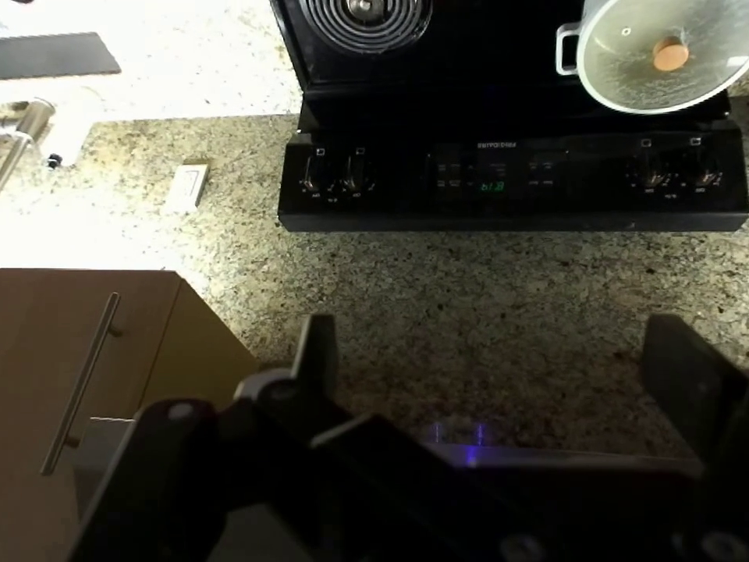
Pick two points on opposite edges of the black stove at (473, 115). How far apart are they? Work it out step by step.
Actual size ≈ 73.8 cm
Opposite edges: (299, 115), (731, 115)
Size in pixels = 731 - 299 = 432 px
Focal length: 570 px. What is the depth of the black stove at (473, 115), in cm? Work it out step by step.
Distance = focal length · actual size / size in pixels = 570 · 73.8 / 432 = 97.4 cm
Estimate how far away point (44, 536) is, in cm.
56.4
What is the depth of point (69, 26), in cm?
122.7
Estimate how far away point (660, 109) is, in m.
0.88
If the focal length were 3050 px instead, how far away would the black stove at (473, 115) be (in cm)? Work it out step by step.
Distance = focal length · actual size / size in pixels = 3050 · 73.8 / 432 = 521.0 cm
